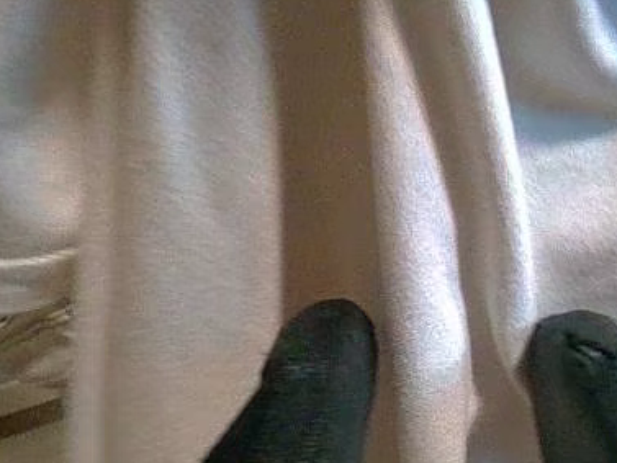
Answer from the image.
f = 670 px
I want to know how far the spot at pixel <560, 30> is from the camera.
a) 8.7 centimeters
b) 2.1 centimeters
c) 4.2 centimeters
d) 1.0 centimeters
a)
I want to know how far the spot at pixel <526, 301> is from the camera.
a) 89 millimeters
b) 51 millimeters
a)
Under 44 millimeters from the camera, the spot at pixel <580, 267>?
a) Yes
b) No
b)
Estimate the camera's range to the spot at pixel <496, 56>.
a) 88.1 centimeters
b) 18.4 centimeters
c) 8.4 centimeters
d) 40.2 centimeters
c)
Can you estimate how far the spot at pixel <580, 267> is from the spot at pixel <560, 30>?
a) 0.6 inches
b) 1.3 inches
b)
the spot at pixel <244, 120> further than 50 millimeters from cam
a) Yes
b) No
a)
